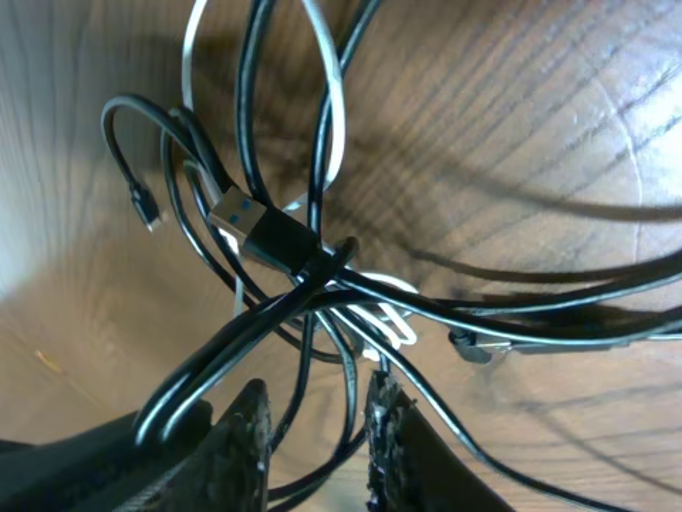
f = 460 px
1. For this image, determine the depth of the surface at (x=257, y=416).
about 7.8 cm
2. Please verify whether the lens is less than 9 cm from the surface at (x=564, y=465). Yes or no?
no
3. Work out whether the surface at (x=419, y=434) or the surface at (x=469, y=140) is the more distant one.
the surface at (x=469, y=140)
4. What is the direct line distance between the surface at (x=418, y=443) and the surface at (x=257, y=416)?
about 2.8 cm
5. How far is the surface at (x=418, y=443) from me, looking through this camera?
about 6.8 cm
